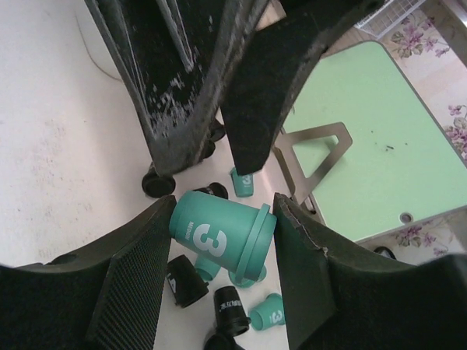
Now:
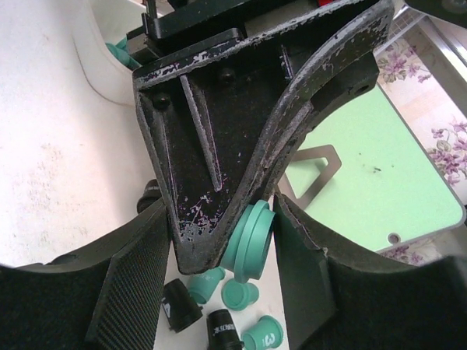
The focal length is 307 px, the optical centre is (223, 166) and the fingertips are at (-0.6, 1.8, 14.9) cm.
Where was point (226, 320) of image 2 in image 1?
[233, 297]
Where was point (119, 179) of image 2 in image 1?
[123, 156]
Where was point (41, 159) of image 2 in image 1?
[44, 135]
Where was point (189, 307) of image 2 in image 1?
[195, 283]
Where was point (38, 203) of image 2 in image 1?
[42, 178]
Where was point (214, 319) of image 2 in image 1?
[220, 295]
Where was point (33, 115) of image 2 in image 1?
[35, 91]
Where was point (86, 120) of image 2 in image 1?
[90, 97]
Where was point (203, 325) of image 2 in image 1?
[210, 301]
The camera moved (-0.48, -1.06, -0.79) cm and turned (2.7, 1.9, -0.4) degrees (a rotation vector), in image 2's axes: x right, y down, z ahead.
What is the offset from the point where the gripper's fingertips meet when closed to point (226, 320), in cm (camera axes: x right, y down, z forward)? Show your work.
Same point in image 1: (233, 297)
Lens distortion: small
Without the rotation = (233, 297) rotated by (-2.7, -1.9, 0.4) degrees = (222, 314)
Shift in y = 314 - 320 = -6 px, too small to triangulate
Depth ~ 32.0 cm
Right of the camera ~ 0.4 cm
Down from the camera ~ 16.2 cm
From the fingertips = (right, down, depth) - fingertips = (0.4, 16.2, 32.0) - (-0.6, 1.8, 14.9) = (1.0, 14.4, 17.1) cm
Would the fingertips close on that exact spot? no
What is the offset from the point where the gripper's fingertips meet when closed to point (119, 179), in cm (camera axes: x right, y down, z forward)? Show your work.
Same point in image 1: (123, 156)
Lens distortion: small
Without the rotation = (123, 156) rotated by (-2.7, -1.9, 0.4) degrees = (112, 170)
Shift in y = 170 - 179 = -9 px, too small to triangulate
Depth ~ 34.8 cm
Right of the camera = (x - centre x) * depth / focal length = (119 - 223) * 34.8 / 307 = -11.8 cm
Down from the camera = (y - centre y) * depth / focal length = (179 - 166) * 34.8 / 307 = 1.5 cm
From the fingertips = (right, down, depth) - fingertips = (-11.8, 1.5, 34.8) - (-0.6, 1.8, 14.9) = (-11.2, -0.3, 19.9) cm
Would the fingertips close on that exact spot? no
